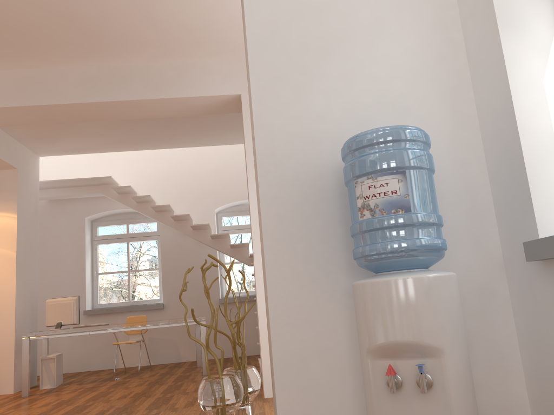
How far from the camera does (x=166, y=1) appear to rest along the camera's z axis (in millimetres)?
4022

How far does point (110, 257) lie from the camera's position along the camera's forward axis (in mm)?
10490

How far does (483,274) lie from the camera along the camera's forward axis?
7.34ft

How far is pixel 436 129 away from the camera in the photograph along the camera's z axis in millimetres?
2370

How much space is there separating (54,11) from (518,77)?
3.64 metres

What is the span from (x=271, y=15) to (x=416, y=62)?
2.54ft

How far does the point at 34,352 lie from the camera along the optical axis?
6822 millimetres

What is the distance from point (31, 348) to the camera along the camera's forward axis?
6.73 meters

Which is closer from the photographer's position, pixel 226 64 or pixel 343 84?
pixel 343 84

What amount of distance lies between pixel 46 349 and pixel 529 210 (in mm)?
6781

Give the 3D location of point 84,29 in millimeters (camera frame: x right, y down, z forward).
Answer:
(-1724, -1598, 4301)

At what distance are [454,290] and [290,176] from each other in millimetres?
896

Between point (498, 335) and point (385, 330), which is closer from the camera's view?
point (385, 330)

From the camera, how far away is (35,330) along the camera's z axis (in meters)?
6.91

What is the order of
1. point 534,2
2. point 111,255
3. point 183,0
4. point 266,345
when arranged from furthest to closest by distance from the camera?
point 111,255 > point 266,345 > point 183,0 > point 534,2

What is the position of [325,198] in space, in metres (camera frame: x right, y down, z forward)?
(0.23, -0.04, 2.27)

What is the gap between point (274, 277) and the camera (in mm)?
2178

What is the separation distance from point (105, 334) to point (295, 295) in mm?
6936

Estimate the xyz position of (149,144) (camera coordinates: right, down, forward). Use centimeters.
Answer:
(-196, -97, 733)

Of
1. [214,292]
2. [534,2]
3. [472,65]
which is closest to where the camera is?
[534,2]

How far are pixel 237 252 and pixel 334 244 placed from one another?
5.79 meters

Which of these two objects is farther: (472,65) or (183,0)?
(183,0)

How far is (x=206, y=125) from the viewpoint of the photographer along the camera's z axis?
681 cm
